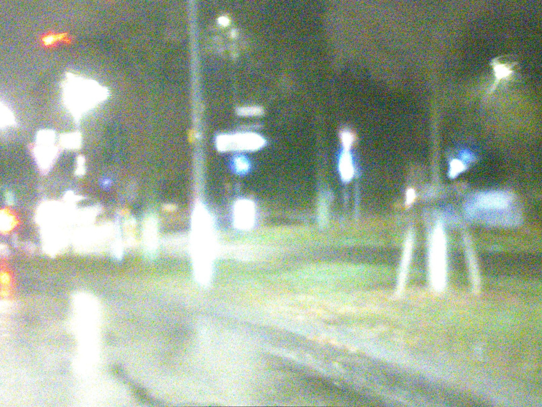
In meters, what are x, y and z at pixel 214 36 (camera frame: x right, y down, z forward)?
(-1.09, -3.17, 22.22)

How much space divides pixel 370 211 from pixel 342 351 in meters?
35.8

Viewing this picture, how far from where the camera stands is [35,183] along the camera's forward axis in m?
27.4

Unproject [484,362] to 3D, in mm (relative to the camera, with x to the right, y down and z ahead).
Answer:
(1733, 1275, 9451)

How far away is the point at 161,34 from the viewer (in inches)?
789

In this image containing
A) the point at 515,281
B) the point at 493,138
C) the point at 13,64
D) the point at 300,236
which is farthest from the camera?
the point at 493,138

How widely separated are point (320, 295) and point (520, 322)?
3.75 meters

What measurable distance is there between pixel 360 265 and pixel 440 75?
7073 mm

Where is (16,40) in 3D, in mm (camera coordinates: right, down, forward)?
(-5200, -3315, 23647)

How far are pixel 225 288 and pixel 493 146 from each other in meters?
54.4

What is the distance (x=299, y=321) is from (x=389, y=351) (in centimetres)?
250

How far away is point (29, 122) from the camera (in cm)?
2729

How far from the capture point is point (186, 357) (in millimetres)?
10676

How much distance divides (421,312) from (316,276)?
5859mm

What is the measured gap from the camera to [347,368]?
9.92 m

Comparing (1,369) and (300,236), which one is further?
(300,236)

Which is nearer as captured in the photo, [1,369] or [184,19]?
[1,369]

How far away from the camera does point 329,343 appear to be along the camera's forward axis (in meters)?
11.4

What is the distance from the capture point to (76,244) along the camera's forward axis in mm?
27487

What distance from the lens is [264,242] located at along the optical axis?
3116cm

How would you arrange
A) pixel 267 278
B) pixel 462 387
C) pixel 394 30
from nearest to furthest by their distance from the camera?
1. pixel 462 387
2. pixel 394 30
3. pixel 267 278

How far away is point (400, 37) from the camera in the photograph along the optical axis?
1443cm

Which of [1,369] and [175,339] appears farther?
[175,339]
